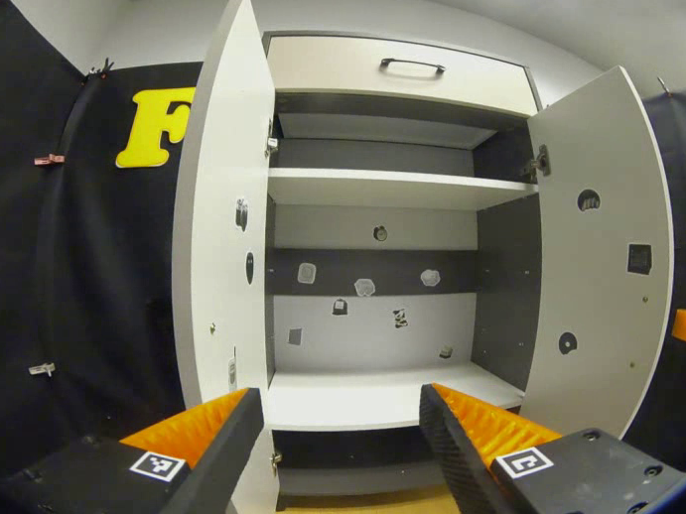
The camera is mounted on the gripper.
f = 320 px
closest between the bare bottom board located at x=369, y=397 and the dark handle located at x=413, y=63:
the dark handle
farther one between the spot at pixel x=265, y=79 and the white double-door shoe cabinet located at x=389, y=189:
the white double-door shoe cabinet located at x=389, y=189
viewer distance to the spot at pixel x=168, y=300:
0.77 metres
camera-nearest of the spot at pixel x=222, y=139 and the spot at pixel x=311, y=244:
the spot at pixel x=222, y=139
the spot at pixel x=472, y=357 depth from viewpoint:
0.77 metres
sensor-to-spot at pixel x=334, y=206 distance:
0.74 metres
